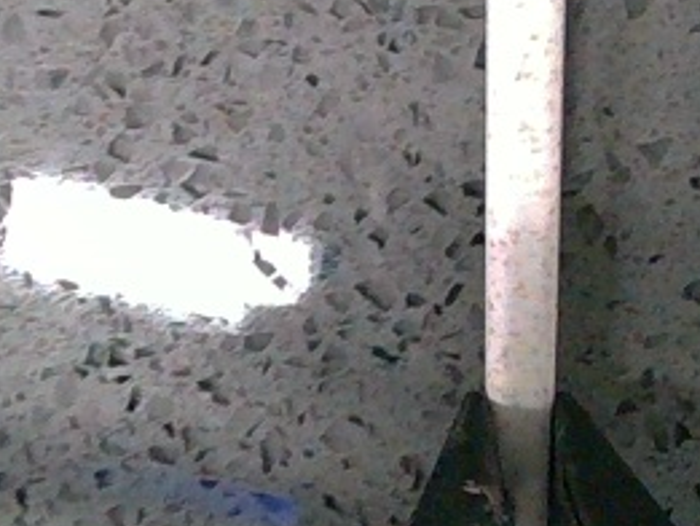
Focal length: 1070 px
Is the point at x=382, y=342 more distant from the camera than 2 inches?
Yes.
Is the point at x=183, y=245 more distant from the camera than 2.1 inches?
Yes.
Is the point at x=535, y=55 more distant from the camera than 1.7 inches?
Yes.
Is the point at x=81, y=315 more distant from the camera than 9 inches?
No.
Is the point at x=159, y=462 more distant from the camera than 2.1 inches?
Yes.
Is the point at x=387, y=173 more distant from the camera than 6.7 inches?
No.
